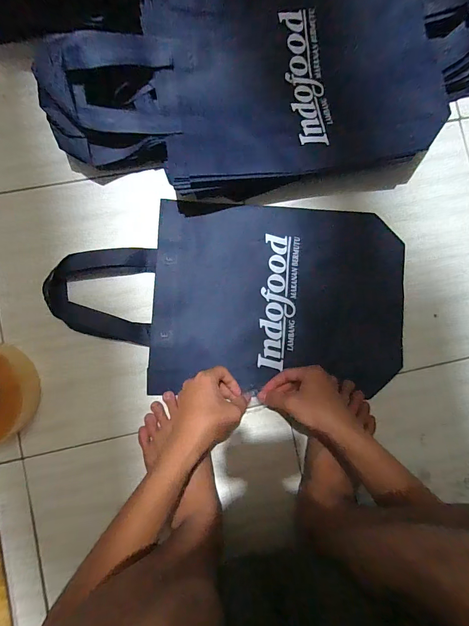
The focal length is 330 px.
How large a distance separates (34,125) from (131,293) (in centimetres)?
30.6

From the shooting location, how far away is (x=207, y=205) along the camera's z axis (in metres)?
0.522

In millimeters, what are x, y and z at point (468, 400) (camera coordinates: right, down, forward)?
(385, 144, 540)

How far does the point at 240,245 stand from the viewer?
0.524 meters

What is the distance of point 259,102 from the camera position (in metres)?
0.497

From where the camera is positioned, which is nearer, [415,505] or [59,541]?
[415,505]

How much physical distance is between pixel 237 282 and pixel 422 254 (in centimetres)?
30.9

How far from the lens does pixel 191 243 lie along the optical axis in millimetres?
512

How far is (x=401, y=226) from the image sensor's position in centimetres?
54.0

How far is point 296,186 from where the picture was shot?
0.503 metres

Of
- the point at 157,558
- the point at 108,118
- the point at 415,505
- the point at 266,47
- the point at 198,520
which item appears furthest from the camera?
the point at 266,47

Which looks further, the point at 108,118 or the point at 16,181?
the point at 16,181

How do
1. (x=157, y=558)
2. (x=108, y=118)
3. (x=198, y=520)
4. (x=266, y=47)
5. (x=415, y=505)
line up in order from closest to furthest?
(x=157, y=558) → (x=415, y=505) → (x=198, y=520) → (x=108, y=118) → (x=266, y=47)

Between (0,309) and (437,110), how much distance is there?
71.9cm

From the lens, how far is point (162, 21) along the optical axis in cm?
46.8

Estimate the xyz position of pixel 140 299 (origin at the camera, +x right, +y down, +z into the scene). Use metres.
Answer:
(-0.147, -0.021, 0.515)

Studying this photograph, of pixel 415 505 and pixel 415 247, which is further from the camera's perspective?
pixel 415 247

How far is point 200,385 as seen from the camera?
0.425 meters

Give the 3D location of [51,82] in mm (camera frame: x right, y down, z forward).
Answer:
(-241, -303, 434)

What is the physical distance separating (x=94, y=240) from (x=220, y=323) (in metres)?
0.233

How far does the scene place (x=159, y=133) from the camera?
0.471 meters

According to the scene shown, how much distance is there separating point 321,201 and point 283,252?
0.097m

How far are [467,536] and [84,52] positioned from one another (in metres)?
0.637
